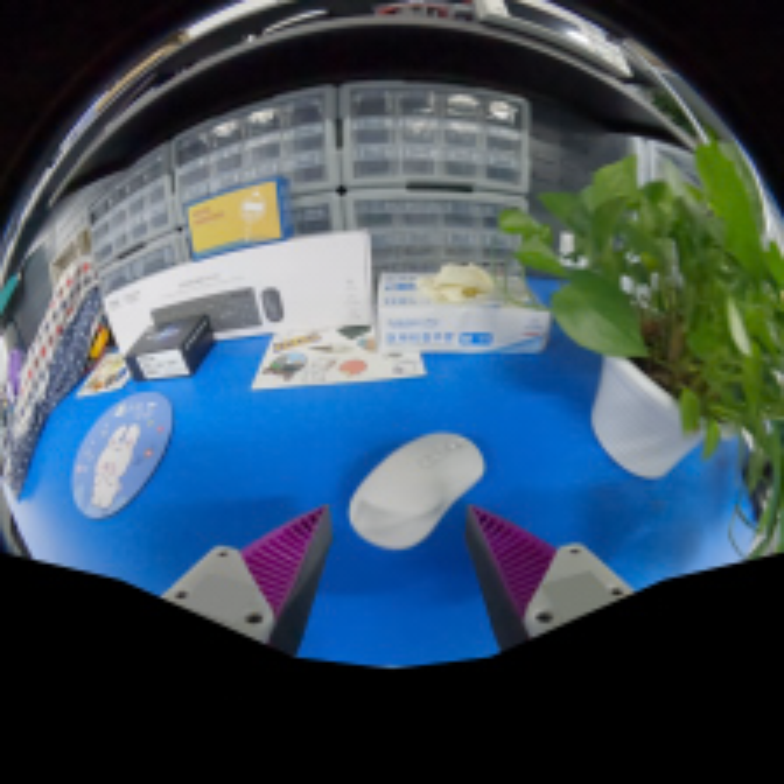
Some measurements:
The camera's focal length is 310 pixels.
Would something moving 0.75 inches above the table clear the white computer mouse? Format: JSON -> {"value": false}
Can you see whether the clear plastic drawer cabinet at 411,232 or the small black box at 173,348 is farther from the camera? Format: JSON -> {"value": "clear plastic drawer cabinet"}
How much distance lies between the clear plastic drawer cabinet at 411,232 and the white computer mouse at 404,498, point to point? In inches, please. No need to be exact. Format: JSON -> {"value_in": 15}
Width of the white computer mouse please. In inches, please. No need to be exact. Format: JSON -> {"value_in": 2}
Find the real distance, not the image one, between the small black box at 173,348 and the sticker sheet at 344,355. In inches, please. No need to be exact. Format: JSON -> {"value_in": 10}
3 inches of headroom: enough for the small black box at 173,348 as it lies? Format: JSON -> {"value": true}
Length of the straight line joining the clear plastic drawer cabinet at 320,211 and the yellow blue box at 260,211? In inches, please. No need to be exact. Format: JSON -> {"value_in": 4}
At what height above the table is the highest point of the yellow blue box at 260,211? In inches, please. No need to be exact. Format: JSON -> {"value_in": 9}
